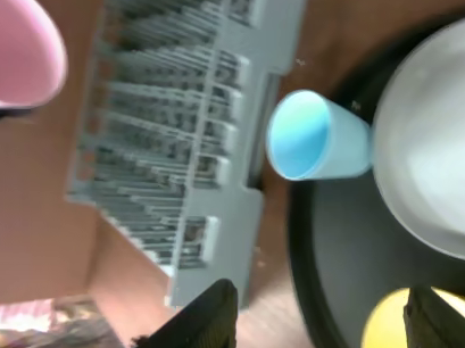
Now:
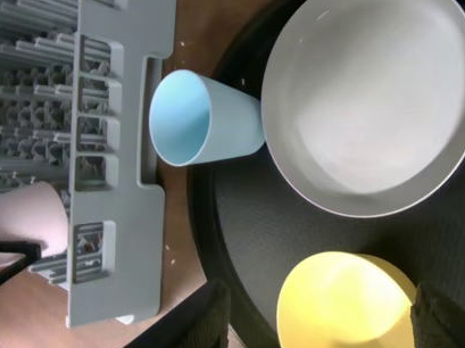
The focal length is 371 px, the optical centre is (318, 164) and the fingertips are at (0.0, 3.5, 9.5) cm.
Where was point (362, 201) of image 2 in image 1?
out of view
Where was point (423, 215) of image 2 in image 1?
out of view
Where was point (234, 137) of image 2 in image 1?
[344, 158]
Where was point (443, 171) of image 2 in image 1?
out of view
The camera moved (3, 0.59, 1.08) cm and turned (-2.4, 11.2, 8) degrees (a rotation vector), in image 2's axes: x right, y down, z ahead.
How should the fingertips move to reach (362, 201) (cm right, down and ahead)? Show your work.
In image 1: out of view, so can't triangulate
Estimated depth ~ 29.4 cm
Right of the camera = (x - centre x) * depth / focal length = (362 - 318) * 29.4 / 371 = 3.5 cm
Down from the camera = (y - centre y) * depth / focal length = (201 - 164) * 29.4 / 371 = 2.9 cm
Offset = (right, down, depth) - fingertips = (3.5, 2.9, 29.4) - (0.0, 3.5, 9.5) = (3.5, -0.6, 19.9) cm
Between the fingers? no
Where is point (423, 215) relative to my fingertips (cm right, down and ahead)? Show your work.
In image 1: out of view, so can't triangulate
Estimated depth ~ 27.8 cm
Right of the camera = (x - centre x) * depth / focal length = (423 - 318) * 27.8 / 371 = 7.9 cm
Down from the camera = (y - centre y) * depth / focal length = (215 - 164) * 27.8 / 371 = 3.8 cm
Offset = (right, down, depth) - fingertips = (7.9, 3.8, 27.8) - (0.0, 3.5, 9.5) = (7.9, 0.3, 18.3) cm
Between the fingers? no
